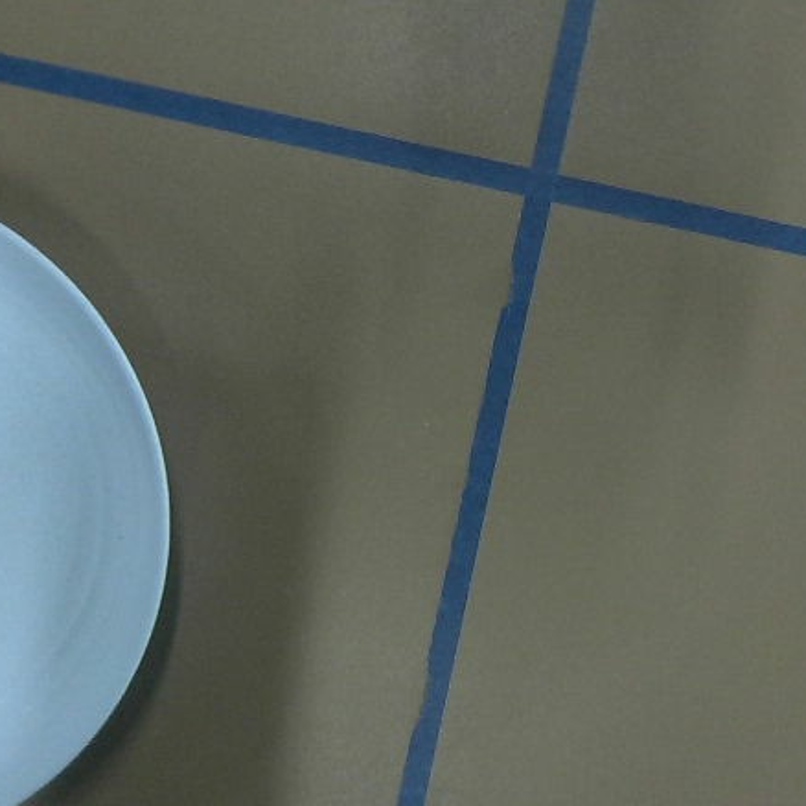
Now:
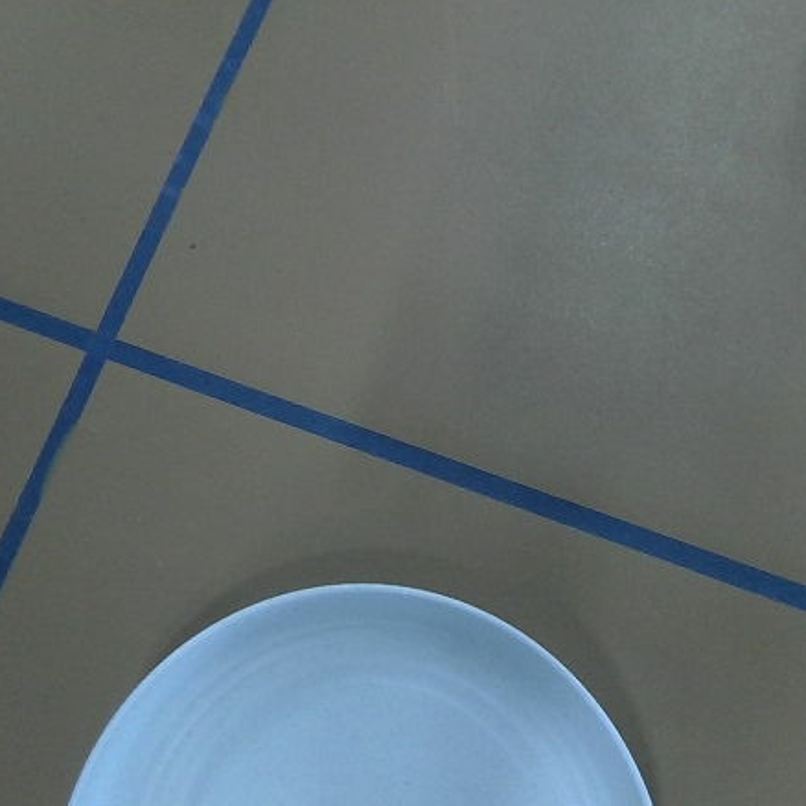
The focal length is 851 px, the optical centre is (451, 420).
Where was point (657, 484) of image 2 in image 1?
[140, 23]
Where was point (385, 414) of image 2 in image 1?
out of view
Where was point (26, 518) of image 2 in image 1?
out of view
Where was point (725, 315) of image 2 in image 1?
out of view
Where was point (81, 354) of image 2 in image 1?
out of view
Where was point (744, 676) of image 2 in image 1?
[264, 233]
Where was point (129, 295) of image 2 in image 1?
out of view
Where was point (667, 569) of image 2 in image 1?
[162, 123]
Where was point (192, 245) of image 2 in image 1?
out of view
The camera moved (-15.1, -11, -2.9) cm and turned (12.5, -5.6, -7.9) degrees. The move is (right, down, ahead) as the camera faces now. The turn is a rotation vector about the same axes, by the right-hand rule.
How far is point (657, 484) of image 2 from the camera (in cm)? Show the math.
Match in image 1: (140, 23)
Lens distortion: small
Corrected for the turn = (140, 23) rotated by (-12.5, 5.6, 7.9) degrees = (290, 209)
Parallax in x = 290 - 657 = -367 px
Pixels from centre = 290 - 451 = -161 px
Depth = (focal length × move right - pixels from centre × move ahead) / parallax = (851 × (-15.1) - (-161) × (-2.9)) / (-367) = (-12850.1 - 466.9) / (-367) = -13317 / (-367) = 36.3 cm
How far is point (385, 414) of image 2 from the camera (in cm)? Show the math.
Match in image 1: out of view, so can't triangulate
Depth by eye ≈ 37.1 cm
